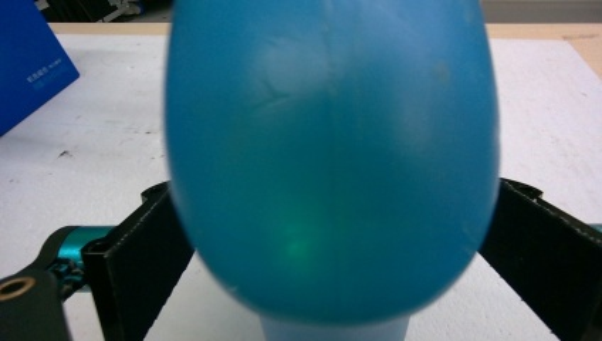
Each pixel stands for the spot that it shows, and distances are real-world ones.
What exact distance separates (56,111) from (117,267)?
36.5 cm

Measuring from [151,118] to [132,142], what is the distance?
0.04m

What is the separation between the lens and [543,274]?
0.233ft

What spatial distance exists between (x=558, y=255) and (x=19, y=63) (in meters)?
0.44

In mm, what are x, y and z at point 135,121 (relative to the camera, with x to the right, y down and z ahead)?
(-167, -49, 310)

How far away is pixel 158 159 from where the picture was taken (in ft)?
0.88

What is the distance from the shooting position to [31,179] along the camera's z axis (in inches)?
10.35

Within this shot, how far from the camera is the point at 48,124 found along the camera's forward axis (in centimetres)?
31.8

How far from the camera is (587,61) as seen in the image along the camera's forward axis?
1.172ft

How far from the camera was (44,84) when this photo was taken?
0.34 metres

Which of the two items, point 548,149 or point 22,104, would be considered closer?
point 548,149

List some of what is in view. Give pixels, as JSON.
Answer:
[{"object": "bottle", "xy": [330, 142]}]

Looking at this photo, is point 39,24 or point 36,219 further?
point 39,24

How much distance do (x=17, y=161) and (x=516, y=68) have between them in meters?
0.50

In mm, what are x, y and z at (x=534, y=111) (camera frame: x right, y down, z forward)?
(211, -53, 276)

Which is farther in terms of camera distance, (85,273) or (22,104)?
(22,104)

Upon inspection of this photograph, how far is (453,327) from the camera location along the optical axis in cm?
16.2

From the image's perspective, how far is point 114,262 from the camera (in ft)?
0.20
